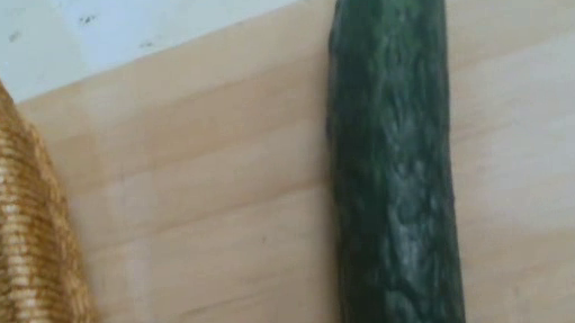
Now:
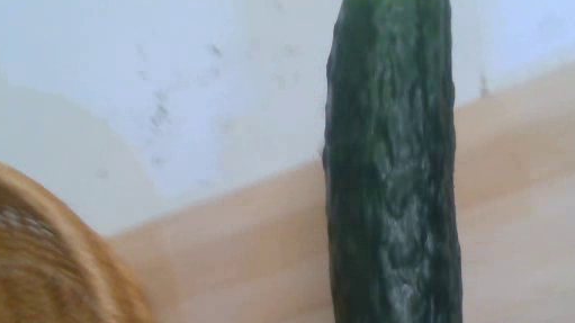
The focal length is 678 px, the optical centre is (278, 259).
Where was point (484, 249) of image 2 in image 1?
[517, 111]
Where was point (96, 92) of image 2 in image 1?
out of view
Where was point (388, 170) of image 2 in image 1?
moved
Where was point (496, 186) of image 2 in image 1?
[535, 30]
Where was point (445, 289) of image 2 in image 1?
moved
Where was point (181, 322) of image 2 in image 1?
[107, 211]
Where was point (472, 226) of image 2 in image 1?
[501, 82]
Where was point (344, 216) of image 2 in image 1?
moved
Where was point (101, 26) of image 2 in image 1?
out of view
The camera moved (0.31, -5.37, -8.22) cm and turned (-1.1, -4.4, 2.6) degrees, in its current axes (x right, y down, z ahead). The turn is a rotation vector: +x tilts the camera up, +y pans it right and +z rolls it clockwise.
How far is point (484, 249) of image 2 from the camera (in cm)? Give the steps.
Match in image 1: (517, 111)
Lens distortion: small
Corrected for the turn = (517, 111) rotated by (1.1, 4.4, -2.6) degrees = (571, 80)
Disparity in y = 80 − 249 = -169 px
Pixels from centre = 80 − 259 = -179 px
Depth = (focal length × move down − pixels from centre × move ahead) / disparity = (678 × (-5.37) − (-179) × (-8.22)) / (-169) = (-3640.86 − 1471.38) / (-169) = -5112.24 / (-169) = 30.2 cm
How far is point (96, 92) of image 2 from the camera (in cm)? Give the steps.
Match in image 1: out of view, so can't triangulate
Depth by eye ≈ 38.7 cm
